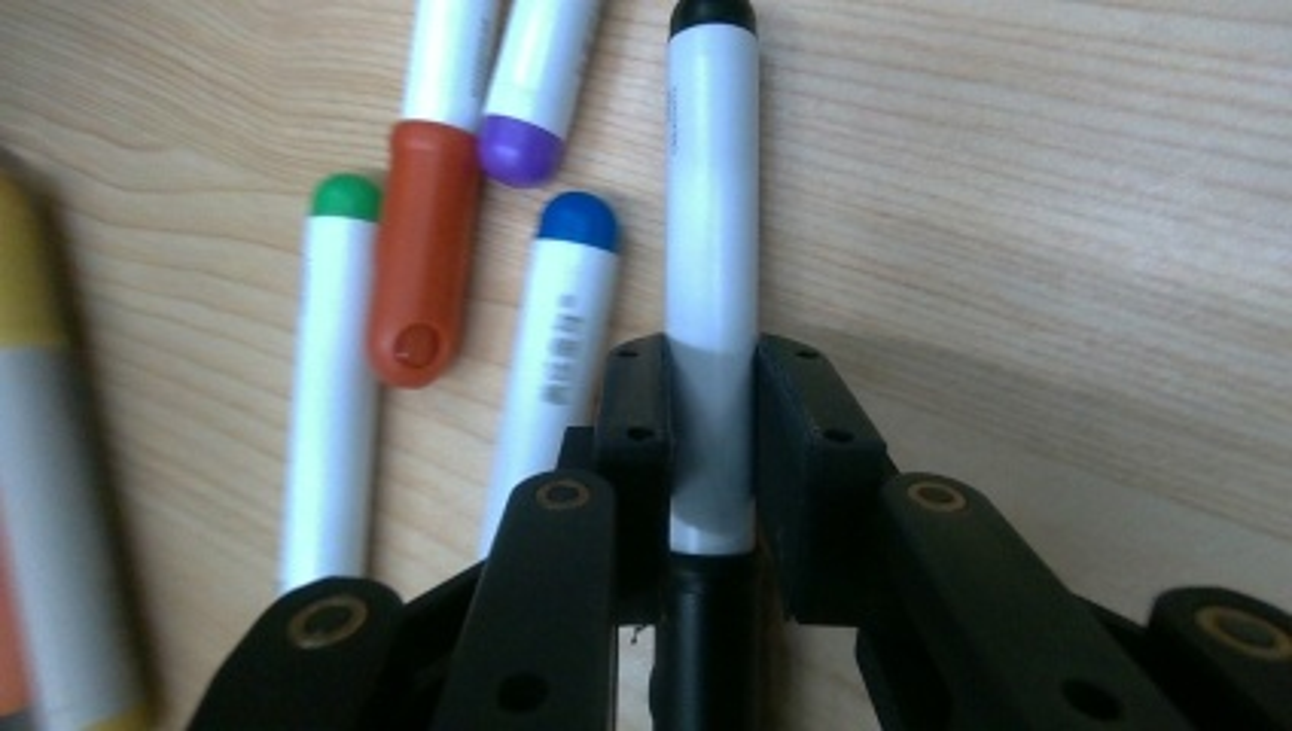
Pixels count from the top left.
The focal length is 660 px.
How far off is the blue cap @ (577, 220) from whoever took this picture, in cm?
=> 11.1 centimeters
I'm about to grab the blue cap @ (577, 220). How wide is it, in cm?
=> 1.3 centimeters
